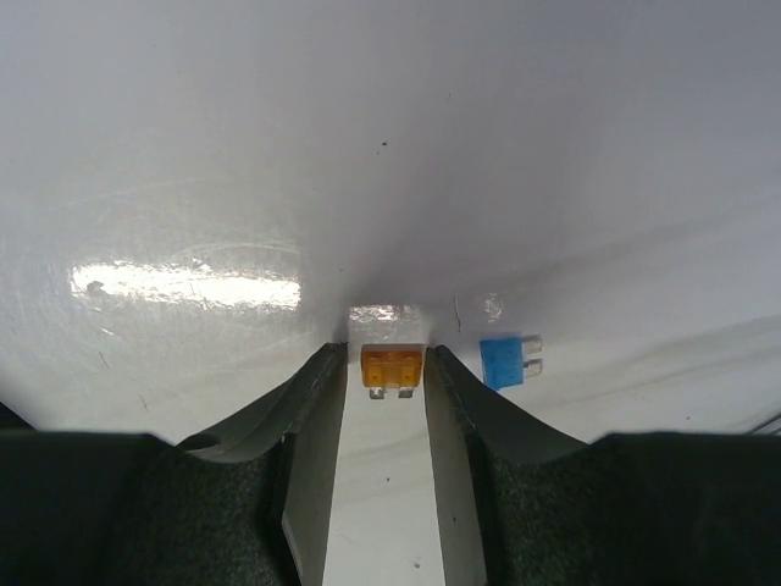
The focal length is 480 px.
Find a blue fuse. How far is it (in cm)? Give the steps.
Location: (505, 365)
Endpoints: (482, 366), (541, 359)
Apparent size = √((541 - 482)² + (366 - 359)²) = 59 px
Real size ≈ 1.9 cm
Distance from the camera = focal length · real size / apparent size = 480 · 1.9 / 59 = 15.5 cm
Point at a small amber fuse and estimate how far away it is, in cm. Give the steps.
Location: (388, 365)
Endpoints: (392, 344), (392, 388)
Apparent size = 388 - 344 = 44 px
Real size ≈ 1.4 cm
Distance from the camera = focal length · real size / apparent size = 480 · 1.4 / 44 = 15.3 cm
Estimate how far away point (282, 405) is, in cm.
9.1
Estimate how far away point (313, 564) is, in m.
0.086
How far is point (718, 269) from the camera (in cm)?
13.4
